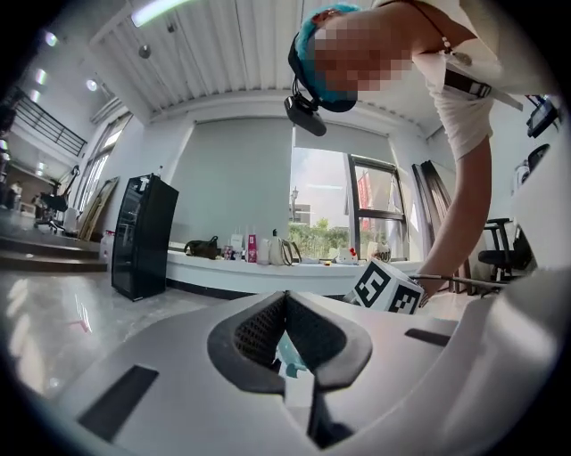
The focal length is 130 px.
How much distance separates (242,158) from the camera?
1.69m

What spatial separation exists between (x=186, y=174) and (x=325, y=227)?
2086 millimetres

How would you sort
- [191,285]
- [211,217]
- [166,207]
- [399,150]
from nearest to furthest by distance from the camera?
1. [166,207]
2. [191,285]
3. [211,217]
4. [399,150]

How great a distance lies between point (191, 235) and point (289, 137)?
192.3cm

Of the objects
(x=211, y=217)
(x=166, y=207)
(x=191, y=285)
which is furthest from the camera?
(x=211, y=217)

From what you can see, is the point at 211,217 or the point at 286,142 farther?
the point at 286,142

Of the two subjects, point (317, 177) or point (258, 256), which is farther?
point (317, 177)

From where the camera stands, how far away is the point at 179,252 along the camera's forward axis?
1.36 m

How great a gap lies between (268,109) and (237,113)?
1.724 ft

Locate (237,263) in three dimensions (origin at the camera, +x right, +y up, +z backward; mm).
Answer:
(-483, -368, -1274)

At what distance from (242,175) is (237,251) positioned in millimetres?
982

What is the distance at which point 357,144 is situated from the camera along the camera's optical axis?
1.84m

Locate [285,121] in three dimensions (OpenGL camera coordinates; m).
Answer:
(-0.020, 1.693, -1.852)

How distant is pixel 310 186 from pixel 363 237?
1.01 meters

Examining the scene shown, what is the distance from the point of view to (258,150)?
1.73m

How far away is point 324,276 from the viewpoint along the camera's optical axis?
4.224 ft

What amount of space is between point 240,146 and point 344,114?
1739 mm

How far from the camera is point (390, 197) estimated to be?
186.8cm

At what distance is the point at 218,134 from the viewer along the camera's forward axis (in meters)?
1.76

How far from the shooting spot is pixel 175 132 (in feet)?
5.13

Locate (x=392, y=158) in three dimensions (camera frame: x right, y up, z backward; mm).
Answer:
(1844, 1180, -1852)

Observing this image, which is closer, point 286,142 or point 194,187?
point 194,187

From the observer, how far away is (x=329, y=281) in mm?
1288
